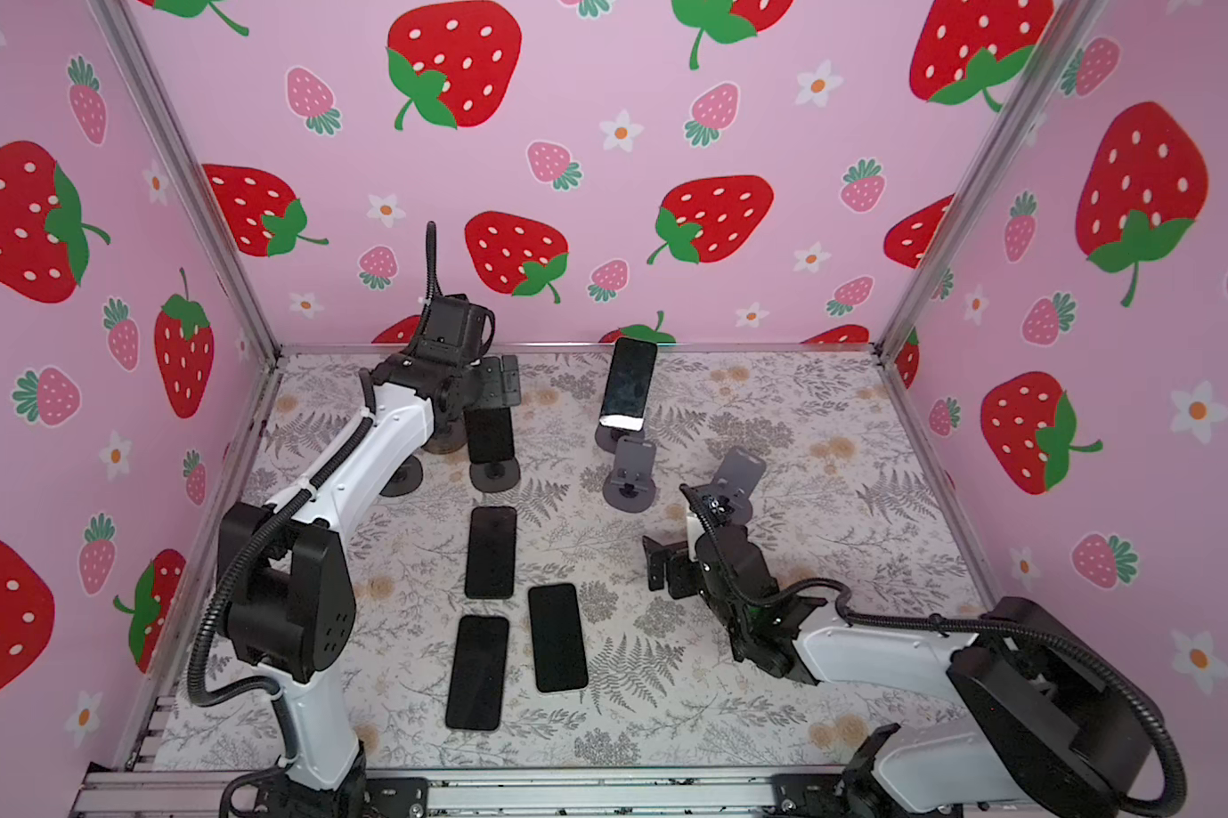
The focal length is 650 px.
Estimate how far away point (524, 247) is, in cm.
110.8
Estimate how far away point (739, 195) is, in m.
1.04
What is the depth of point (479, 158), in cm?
96.4
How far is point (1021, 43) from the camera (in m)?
0.86
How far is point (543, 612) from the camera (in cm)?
90.4
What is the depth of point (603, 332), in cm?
126.6
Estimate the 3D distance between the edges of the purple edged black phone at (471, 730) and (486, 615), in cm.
14.3
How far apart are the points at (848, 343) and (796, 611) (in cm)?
75.8
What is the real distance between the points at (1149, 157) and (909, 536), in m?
0.56
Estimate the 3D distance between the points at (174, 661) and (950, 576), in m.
1.10
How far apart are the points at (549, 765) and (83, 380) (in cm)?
71.7
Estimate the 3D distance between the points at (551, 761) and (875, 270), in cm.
94.8
